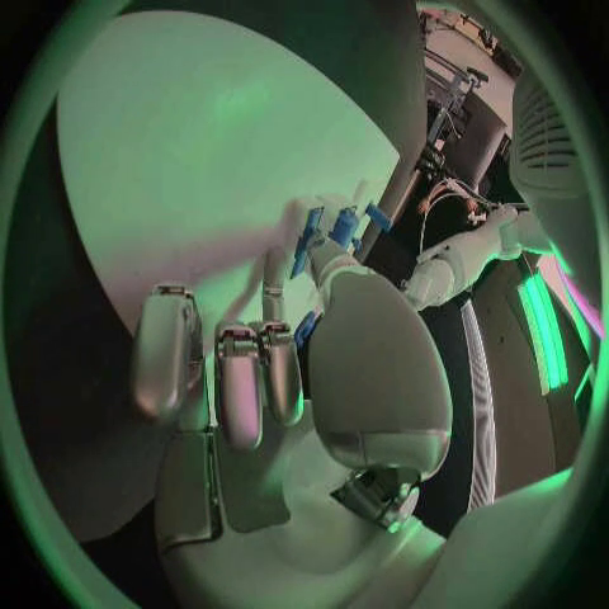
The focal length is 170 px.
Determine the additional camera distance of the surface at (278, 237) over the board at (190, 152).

75 mm

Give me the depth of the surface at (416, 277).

329 mm

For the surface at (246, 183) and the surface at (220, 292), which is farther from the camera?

The surface at (220, 292)

